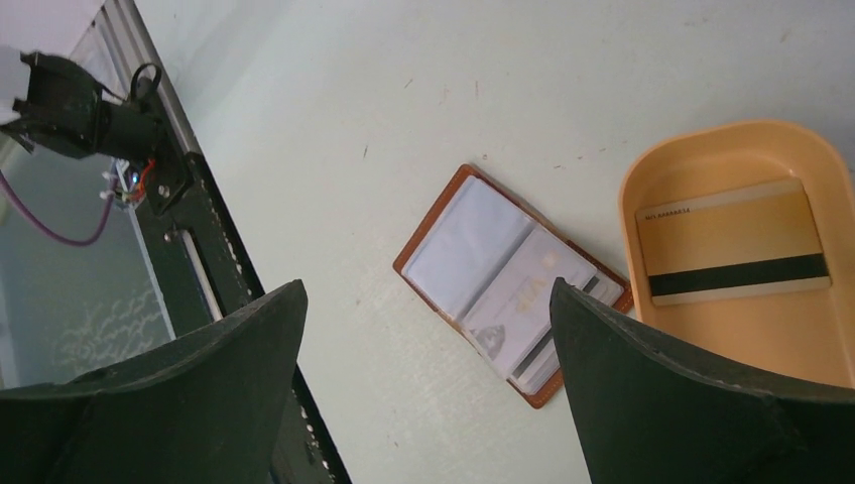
<question>whats the distance gripper tips -> the orange tray at [784, 333]</question>
<answer>approx. 8.5 inches</answer>
